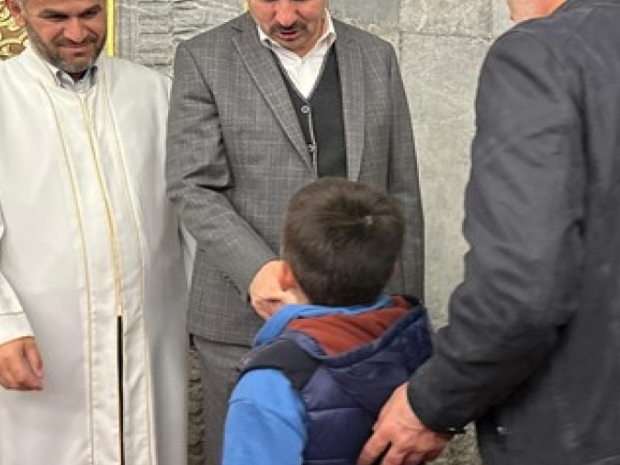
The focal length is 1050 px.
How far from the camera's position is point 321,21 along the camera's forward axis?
8.56 feet

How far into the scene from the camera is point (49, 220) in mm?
2788

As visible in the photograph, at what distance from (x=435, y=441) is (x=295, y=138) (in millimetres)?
1036

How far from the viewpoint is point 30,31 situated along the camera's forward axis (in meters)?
2.88

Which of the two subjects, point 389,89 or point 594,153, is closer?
point 594,153

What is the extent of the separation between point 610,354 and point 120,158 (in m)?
1.73

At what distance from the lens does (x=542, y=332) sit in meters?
1.46

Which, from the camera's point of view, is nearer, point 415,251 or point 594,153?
point 594,153

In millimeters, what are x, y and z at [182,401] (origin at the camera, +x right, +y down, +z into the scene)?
(-355, 470, 2966)

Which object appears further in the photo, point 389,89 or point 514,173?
point 389,89

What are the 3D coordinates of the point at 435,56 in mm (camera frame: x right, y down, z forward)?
(516, -722, 4263)

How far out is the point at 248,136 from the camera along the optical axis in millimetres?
2576

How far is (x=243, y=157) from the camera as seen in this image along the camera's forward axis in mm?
2586

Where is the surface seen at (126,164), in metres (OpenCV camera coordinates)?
(-0.50, -0.18, 2.88)

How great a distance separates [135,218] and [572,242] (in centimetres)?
165

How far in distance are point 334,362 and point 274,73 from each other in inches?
42.0

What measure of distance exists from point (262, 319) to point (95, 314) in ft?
1.76

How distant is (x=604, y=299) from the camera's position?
1475mm

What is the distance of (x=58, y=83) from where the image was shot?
288 cm

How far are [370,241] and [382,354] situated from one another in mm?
192

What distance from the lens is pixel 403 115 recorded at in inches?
107
